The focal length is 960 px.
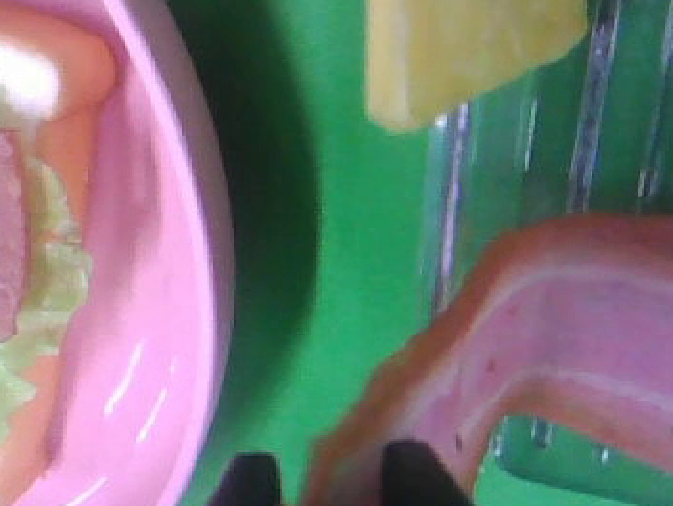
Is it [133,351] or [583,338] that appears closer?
[583,338]

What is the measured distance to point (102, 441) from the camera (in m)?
0.21

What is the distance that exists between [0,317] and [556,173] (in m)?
0.11

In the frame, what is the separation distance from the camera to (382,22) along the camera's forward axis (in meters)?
0.09

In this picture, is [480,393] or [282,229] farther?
[282,229]

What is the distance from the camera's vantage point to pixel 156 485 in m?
0.19

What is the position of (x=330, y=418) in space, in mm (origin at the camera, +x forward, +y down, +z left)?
(202, 35, 1)

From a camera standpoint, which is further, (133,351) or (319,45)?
(133,351)

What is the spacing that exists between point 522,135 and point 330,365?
0.06 m

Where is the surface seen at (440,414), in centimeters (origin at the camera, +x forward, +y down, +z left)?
(12.7, 2.2, -1.4)

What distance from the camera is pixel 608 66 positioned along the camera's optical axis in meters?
0.16

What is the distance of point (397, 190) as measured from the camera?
17.9 cm

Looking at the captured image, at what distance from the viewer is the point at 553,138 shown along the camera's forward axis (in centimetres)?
16.6

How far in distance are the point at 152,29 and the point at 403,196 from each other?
5.6 cm

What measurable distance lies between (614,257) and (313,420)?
0.07 metres

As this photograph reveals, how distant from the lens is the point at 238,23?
0.18m

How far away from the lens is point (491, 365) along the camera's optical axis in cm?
15.8

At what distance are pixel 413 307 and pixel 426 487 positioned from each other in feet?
0.28

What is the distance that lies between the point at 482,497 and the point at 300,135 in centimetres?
8.3

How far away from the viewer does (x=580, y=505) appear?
0.19 metres

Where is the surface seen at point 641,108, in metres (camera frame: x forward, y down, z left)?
(0.160, -0.024, -0.050)
